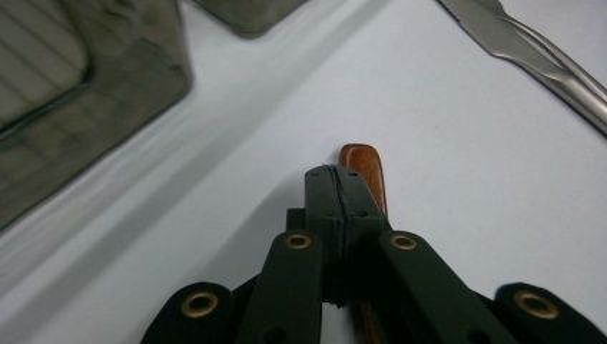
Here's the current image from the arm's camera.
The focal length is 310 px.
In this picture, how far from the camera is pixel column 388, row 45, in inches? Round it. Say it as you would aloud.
six inches
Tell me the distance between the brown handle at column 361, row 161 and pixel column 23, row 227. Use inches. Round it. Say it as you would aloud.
four inches
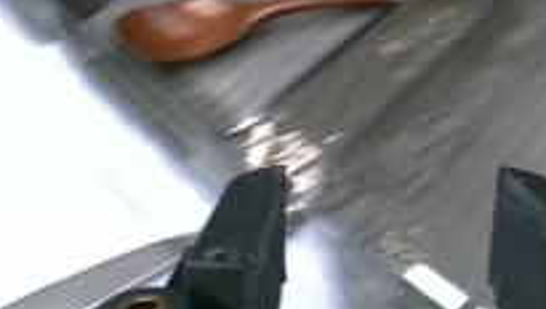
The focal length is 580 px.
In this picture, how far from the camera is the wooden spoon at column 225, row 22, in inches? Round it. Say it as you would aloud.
twelve inches
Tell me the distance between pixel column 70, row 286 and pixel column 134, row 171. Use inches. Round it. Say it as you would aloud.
two inches
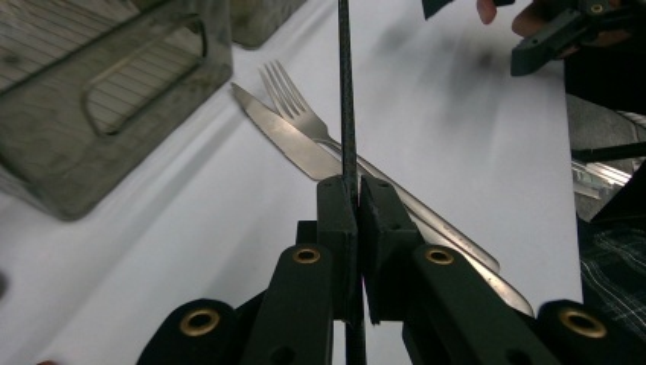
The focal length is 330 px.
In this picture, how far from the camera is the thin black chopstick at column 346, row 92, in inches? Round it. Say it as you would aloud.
five inches
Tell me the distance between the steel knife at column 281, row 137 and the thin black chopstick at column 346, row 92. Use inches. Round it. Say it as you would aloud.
four inches
